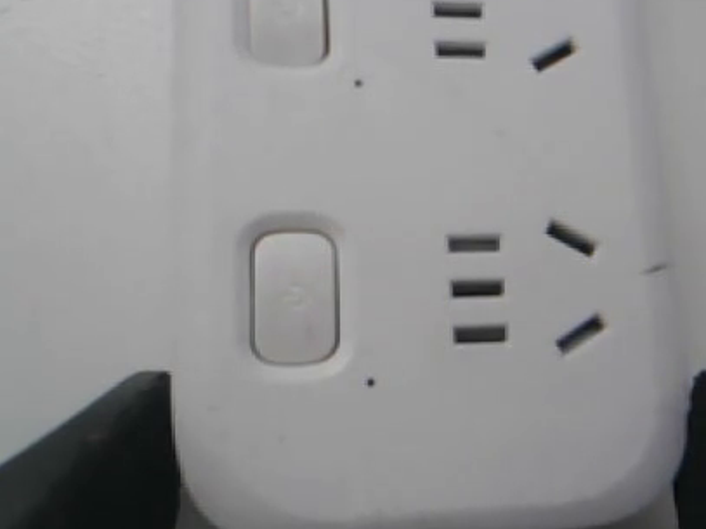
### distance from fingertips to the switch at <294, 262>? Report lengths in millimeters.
about 35 mm

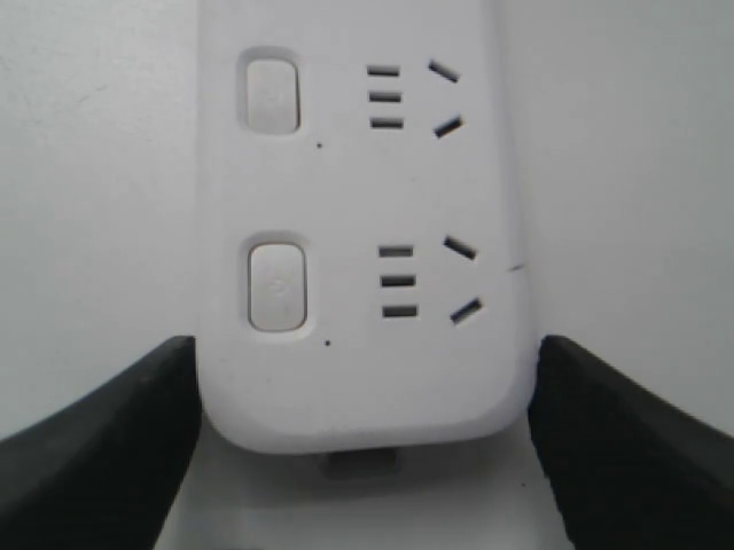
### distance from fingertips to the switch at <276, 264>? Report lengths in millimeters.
about 35 mm

